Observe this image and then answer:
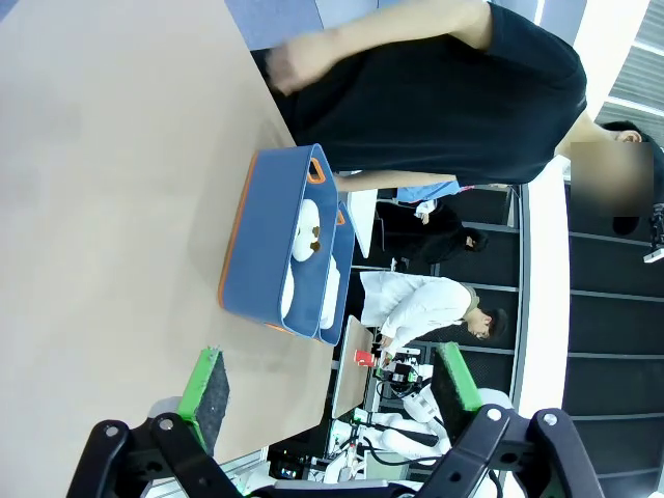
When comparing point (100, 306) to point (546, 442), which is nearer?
point (546, 442)

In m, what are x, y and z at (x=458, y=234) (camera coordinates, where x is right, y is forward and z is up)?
(1.085, 3.111, 0.169)

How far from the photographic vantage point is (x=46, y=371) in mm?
227

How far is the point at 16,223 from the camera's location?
0.653 ft

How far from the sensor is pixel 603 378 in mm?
3427

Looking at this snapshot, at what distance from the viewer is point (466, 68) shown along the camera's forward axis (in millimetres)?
619

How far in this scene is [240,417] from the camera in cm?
57.8

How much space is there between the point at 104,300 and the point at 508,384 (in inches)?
175.28

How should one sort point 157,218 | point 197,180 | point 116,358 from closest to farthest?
1. point 116,358
2. point 157,218
3. point 197,180

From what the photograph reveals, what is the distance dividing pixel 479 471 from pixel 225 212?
1.534 ft

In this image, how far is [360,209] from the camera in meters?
1.499

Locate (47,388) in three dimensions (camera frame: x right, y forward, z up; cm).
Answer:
(-22.9, 22.7, -10.8)

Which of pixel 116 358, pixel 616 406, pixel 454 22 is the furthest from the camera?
pixel 616 406

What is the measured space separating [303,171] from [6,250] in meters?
0.389

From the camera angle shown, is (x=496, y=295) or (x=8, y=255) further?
(x=496, y=295)

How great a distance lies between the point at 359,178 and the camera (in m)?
0.998

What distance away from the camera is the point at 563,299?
3.728 m

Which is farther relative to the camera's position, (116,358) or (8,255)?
(116,358)

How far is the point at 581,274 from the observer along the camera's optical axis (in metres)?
3.731

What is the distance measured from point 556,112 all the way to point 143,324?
0.765 meters

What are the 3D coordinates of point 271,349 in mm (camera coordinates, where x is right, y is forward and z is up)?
(-115, 693, -179)

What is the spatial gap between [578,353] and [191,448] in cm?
465.5

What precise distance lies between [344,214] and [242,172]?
0.341 metres
